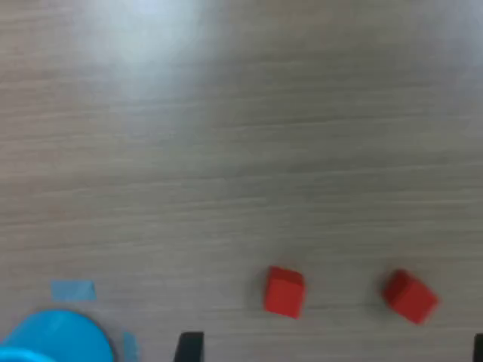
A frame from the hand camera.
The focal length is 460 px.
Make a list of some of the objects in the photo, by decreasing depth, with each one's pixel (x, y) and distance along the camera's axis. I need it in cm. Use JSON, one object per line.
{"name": "blue tape piece", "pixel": [61, 290], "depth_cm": 36.1}
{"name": "red cube", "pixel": [285, 292], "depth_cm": 32.7}
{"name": "red cube", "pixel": [407, 295], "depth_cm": 32.4}
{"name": "blue cup", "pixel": [56, 335], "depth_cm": 32.2}

